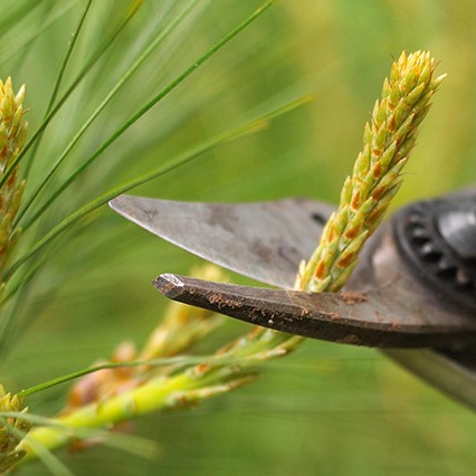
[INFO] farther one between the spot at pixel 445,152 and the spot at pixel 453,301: the spot at pixel 445,152
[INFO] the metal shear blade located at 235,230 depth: 38 centimeters
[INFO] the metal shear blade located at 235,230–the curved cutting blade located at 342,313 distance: 3 centimeters
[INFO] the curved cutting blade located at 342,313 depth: 37 centimeters
